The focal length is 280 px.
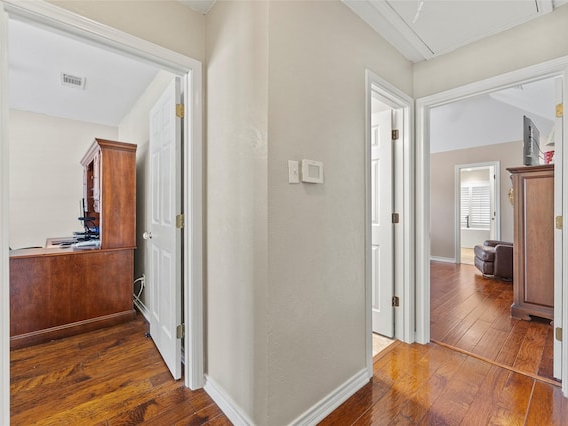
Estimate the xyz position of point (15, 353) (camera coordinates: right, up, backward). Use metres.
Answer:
(-2.28, -1.20, -2.39)

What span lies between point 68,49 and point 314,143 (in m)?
2.36

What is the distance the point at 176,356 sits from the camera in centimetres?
196

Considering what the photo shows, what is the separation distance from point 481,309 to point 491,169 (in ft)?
16.0

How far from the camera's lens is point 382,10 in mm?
1813

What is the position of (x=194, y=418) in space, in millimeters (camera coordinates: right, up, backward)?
(-516, -1190, -1607)

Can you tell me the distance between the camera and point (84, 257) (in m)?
2.82

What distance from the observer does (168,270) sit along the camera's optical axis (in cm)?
207

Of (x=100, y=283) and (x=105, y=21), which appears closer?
(x=105, y=21)

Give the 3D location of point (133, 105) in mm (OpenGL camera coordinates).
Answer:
(-1958, 1404, -3632)

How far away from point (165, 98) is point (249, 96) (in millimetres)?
1029

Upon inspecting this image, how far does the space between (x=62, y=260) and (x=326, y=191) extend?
269cm

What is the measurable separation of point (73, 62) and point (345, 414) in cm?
358

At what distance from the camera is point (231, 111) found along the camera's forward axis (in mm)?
1618

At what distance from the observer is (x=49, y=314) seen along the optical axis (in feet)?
8.63

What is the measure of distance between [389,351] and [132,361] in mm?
2106

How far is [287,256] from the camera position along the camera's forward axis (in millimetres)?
1439

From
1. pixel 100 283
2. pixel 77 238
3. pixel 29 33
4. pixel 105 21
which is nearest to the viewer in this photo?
pixel 105 21

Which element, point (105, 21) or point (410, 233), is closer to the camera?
point (105, 21)

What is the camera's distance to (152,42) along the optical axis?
166cm

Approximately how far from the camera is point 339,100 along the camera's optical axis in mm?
1736

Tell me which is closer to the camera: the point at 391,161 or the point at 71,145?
the point at 391,161

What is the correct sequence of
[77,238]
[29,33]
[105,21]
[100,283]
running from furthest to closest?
[77,238]
[100,283]
[29,33]
[105,21]
